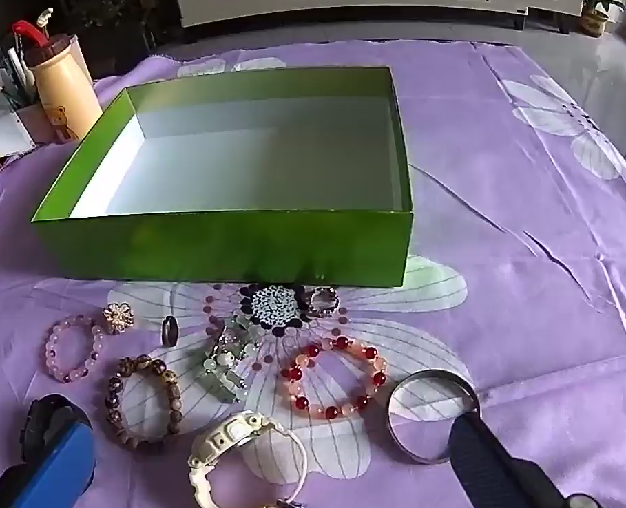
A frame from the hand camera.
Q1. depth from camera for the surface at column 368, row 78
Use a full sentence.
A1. The distance from the camera to the surface at column 368, row 78 is 38.2 cm.

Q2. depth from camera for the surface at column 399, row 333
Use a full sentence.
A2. The distance from the camera to the surface at column 399, row 333 is 27.6 cm.

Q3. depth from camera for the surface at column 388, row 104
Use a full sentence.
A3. The distance from the camera to the surface at column 388, row 104 is 39.9 cm.

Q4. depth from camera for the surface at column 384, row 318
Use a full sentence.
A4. The distance from the camera to the surface at column 384, row 318 is 28.5 cm.

